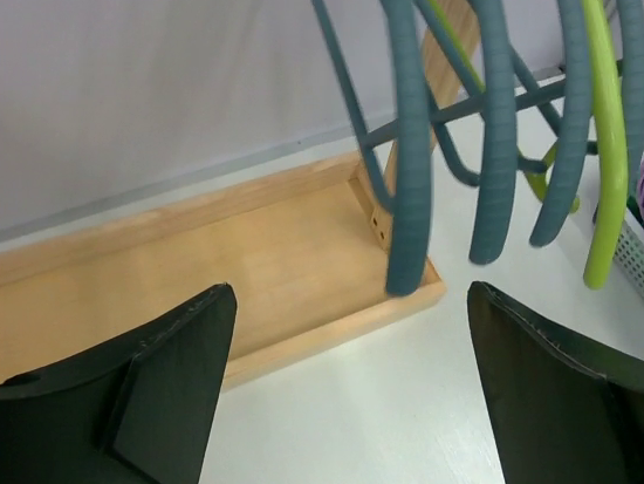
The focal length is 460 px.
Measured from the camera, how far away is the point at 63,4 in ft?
1.441

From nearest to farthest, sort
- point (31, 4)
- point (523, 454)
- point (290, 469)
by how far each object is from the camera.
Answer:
point (523, 454) < point (31, 4) < point (290, 469)

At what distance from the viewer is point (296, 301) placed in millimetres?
590

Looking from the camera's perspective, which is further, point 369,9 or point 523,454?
point 369,9

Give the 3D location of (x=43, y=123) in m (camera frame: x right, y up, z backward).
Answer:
(-0.319, 0.136, -0.536)

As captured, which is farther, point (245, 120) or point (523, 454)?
point (245, 120)

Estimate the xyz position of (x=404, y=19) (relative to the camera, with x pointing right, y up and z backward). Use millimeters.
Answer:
(26, 70, -141)

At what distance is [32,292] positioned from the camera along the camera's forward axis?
1.912 feet

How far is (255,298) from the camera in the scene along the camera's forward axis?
0.591 meters

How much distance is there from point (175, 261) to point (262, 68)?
278 mm

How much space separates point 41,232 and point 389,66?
1.800 ft

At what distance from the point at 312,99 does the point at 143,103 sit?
9.35 inches

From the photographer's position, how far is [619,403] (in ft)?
0.209

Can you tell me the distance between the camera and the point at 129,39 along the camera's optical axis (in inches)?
19.41

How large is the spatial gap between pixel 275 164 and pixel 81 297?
32.5 centimetres

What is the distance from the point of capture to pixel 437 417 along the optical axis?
20.87 inches

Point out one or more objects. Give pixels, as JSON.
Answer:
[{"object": "teal hangers", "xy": [411, 130]}]

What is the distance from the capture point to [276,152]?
0.731 m
